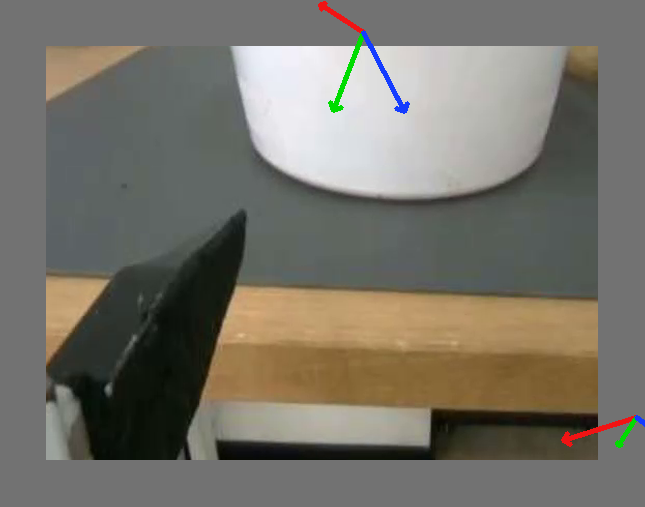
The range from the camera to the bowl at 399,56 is 23.1 centimeters.
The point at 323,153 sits 26.8 centimeters from the camera.
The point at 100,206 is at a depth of 28.6 centimeters.
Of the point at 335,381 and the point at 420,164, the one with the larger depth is the point at 420,164.
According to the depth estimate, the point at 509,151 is 27.1 centimeters from the camera.
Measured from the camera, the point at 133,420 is 8.7 centimeters away.
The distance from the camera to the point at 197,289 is 10.8 centimeters.
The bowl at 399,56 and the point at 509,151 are 8.4 centimeters apart.
